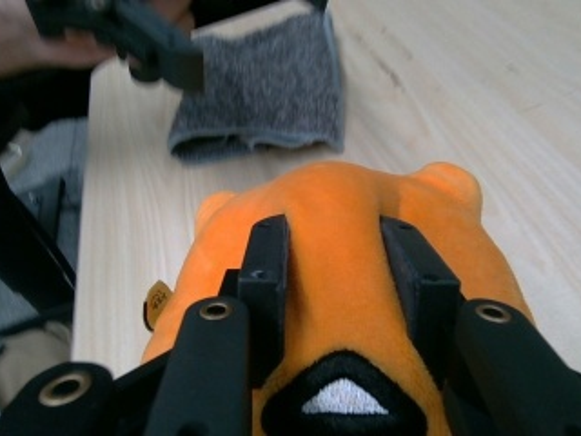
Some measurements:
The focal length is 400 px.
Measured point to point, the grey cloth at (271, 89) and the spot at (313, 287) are 247 millimeters apart.
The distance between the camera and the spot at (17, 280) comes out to 463 millimeters.
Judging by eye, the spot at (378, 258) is 87 millimeters from the camera.
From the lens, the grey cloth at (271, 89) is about 301 millimeters away.
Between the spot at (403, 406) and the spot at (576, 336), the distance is 164 millimeters.
